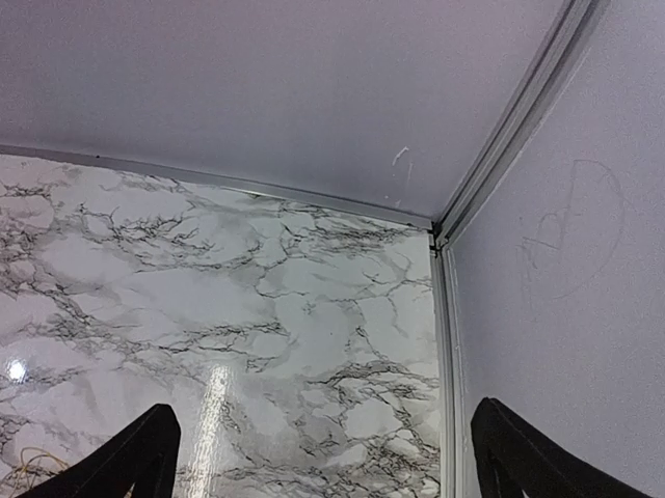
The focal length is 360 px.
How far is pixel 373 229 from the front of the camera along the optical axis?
1.515ft

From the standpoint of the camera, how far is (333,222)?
0.456m

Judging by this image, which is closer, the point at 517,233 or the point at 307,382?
the point at 307,382

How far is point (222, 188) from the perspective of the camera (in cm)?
45.5

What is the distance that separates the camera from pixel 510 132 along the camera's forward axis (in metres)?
0.360

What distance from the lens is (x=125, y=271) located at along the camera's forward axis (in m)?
0.354

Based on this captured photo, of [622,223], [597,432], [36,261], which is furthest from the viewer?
[36,261]

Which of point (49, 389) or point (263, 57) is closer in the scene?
point (49, 389)

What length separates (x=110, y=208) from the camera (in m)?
0.399

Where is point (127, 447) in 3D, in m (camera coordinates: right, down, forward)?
(-0.047, 0.048, 0.067)

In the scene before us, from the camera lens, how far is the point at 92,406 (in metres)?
0.264

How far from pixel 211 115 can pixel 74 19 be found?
0.222 metres

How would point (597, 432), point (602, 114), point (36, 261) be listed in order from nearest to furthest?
point (597, 432) < point (602, 114) < point (36, 261)

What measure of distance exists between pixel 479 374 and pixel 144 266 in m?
0.392

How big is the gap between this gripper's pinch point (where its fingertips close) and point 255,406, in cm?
24.0

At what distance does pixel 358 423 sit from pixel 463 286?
9.15 inches

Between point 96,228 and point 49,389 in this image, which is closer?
point 49,389

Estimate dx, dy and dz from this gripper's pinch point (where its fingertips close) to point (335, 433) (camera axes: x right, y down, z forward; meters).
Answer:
(0.009, 0.122, 0.208)

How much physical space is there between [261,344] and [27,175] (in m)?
0.434

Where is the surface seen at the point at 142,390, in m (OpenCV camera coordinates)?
(-0.169, 0.135, 0.287)

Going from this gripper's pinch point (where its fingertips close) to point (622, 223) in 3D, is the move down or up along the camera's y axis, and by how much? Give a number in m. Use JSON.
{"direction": "up", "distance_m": 0.070}

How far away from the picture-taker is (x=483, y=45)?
0.999 feet

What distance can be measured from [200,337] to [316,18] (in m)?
0.338

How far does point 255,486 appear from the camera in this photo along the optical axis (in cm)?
25.9

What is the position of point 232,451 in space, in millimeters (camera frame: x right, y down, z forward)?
(-81, 182, 274)

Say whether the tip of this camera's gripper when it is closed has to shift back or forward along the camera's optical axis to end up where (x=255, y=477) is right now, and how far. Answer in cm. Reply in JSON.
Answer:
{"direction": "forward", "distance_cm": 17.0}

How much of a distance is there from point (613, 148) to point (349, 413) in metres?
0.339
